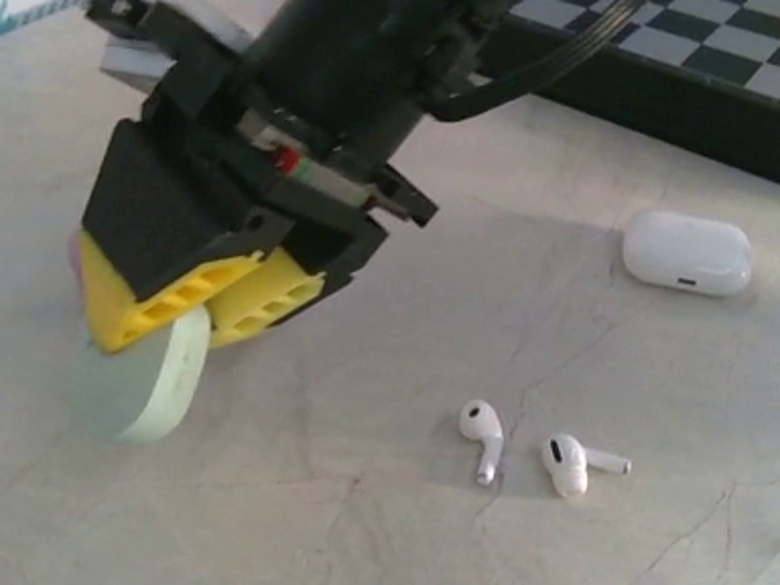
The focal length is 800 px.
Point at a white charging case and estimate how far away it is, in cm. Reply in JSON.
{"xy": [677, 252], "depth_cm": 37.8}
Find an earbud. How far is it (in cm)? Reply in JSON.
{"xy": [478, 425], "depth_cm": 30.3}
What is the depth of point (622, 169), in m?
0.463
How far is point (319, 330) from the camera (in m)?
0.355
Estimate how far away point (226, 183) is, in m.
0.229
